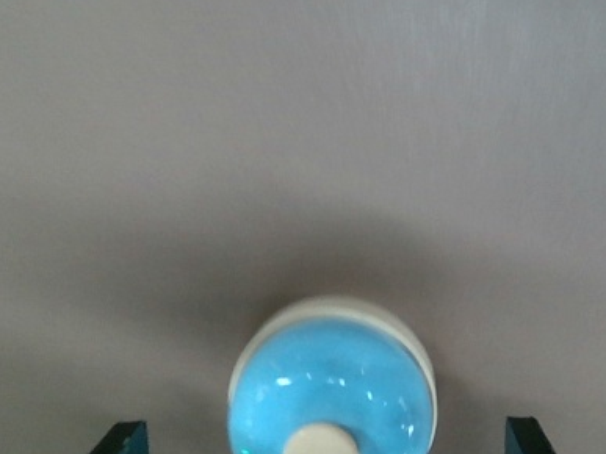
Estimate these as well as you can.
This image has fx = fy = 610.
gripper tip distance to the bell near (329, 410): 16 millimetres
